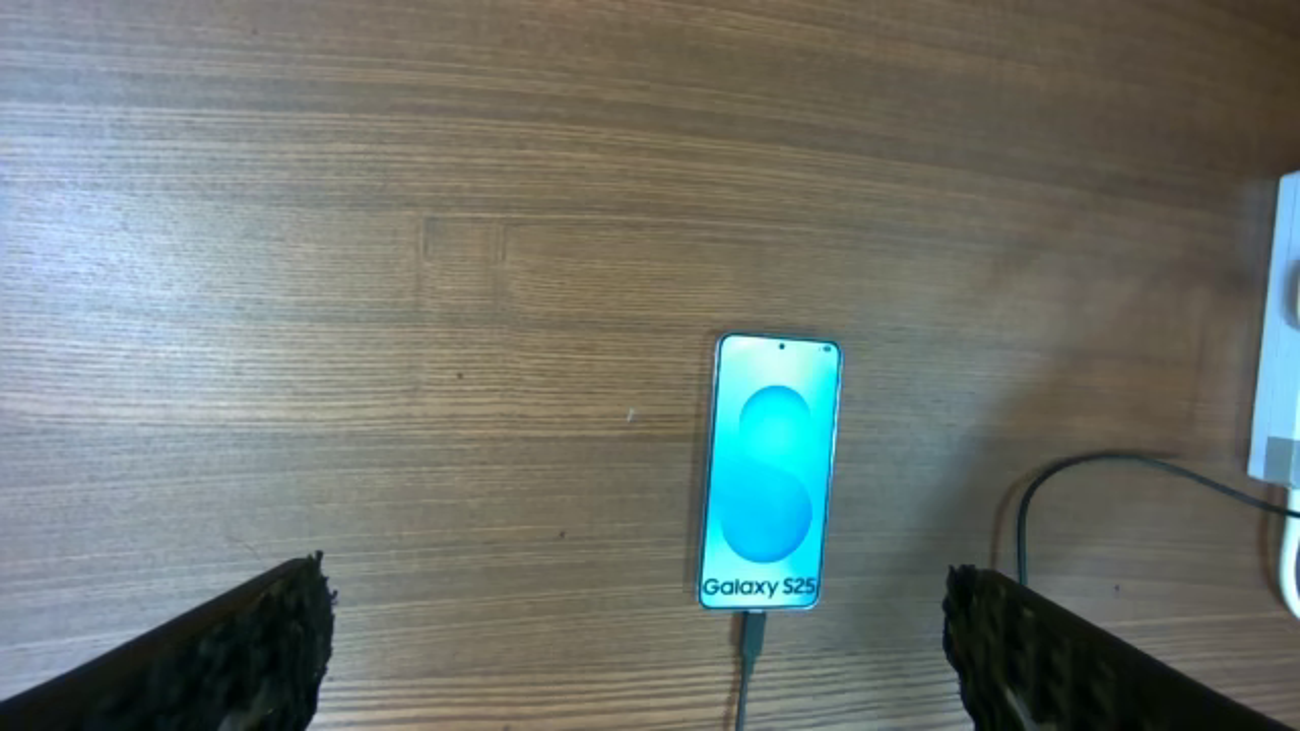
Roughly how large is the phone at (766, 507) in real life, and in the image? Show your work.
Physical span ≈ 14.5 cm
Endpoints: (759, 608), (780, 337)
Span in the image = √((780 - 759)² + (608 - 337)²) = 272 px
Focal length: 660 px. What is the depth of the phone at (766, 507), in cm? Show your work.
Distance from the camera = focal length · physical span / span in the image = 660 · 14.5 / 272 = 35.2 cm
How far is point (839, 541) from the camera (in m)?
0.37
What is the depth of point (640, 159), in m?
0.33
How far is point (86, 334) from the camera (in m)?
0.28
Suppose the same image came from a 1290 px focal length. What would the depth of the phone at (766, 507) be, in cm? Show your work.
Distance from the camera = focal length · physical span / span in the image = 1290 · 14.5 / 272 = 68.8 cm
